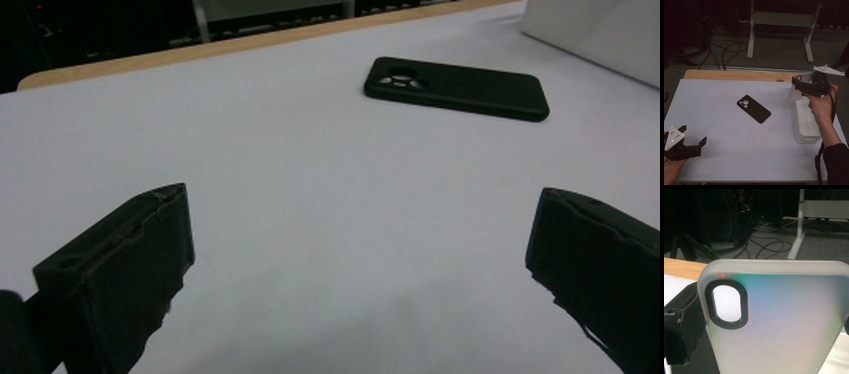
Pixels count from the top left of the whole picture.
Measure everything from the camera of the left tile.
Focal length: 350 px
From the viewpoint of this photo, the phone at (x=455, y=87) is thirteen inches away.
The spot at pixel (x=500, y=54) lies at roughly sixteen inches from the camera.
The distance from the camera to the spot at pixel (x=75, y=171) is ten inches.
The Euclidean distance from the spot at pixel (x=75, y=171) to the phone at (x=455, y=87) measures thirteen inches.
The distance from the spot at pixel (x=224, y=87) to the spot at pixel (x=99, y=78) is five inches.
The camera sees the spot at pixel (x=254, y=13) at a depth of sixty-five inches.
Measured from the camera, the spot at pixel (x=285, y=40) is nineteen inches away.
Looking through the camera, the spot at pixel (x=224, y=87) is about thirteen inches away.
